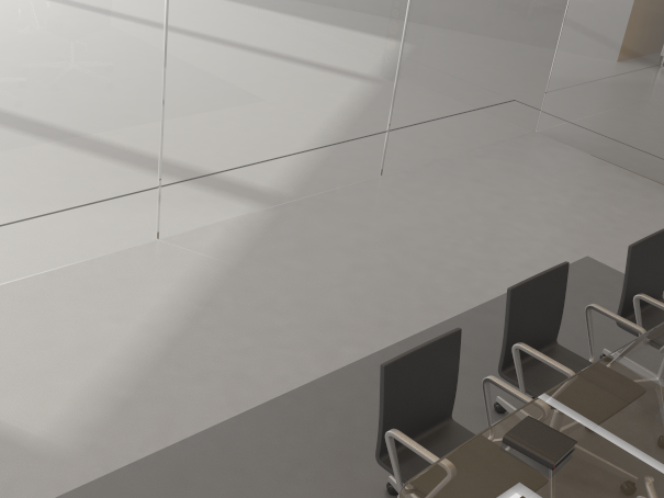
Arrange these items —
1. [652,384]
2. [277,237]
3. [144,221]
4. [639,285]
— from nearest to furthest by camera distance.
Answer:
1. [652,384]
2. [639,285]
3. [144,221]
4. [277,237]

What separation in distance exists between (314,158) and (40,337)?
2318mm

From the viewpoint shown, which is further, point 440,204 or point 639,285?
point 440,204

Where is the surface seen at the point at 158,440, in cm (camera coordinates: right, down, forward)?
(-72, 79, 397)

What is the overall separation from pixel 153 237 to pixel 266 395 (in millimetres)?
1532

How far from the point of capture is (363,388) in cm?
448

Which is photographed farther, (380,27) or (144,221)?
(380,27)

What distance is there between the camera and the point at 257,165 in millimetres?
5853

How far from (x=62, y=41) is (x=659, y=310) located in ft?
10.1

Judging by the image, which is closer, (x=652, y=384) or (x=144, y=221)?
(x=652, y=384)

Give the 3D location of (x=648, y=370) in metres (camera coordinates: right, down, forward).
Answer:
(1.16, 0.45, 3.57)

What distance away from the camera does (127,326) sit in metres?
4.70

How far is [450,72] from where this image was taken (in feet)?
22.5

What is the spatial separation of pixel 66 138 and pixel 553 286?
2457 millimetres

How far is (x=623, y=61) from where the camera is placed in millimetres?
7310

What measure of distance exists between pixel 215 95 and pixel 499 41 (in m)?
2.60

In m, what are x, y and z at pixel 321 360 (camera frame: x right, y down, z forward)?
(-0.05, 0.54, 4.65)

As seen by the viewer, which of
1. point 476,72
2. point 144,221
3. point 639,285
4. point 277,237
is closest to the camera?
point 639,285

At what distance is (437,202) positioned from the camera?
21.3 ft

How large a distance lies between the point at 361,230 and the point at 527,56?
2.38 metres

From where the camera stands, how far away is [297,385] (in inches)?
175

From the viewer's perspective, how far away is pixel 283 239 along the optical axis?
5.73 m

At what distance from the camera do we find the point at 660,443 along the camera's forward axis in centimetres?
317
